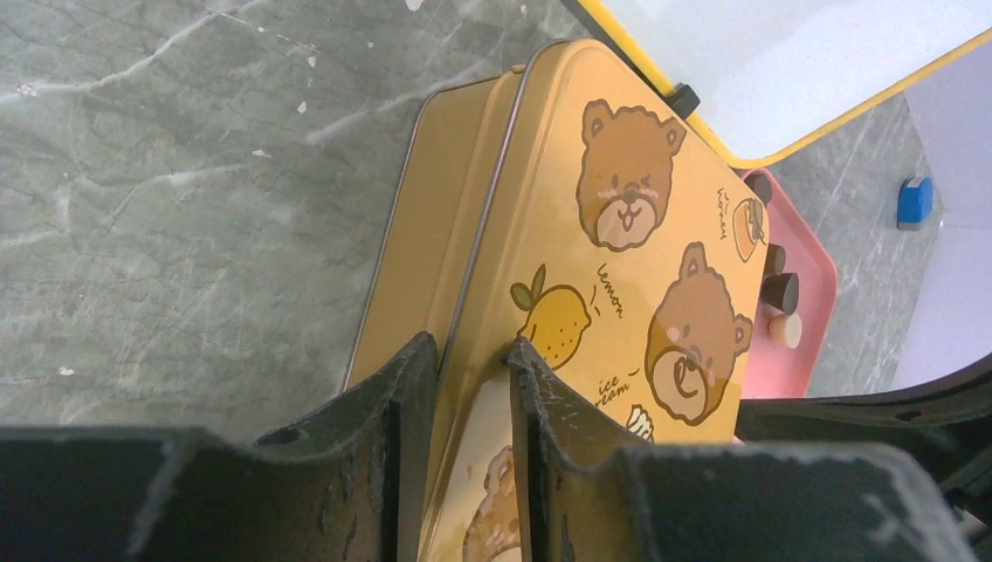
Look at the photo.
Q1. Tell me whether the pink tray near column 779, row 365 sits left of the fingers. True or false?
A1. false

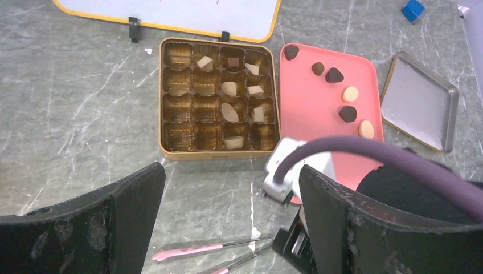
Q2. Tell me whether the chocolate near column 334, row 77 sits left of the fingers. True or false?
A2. false

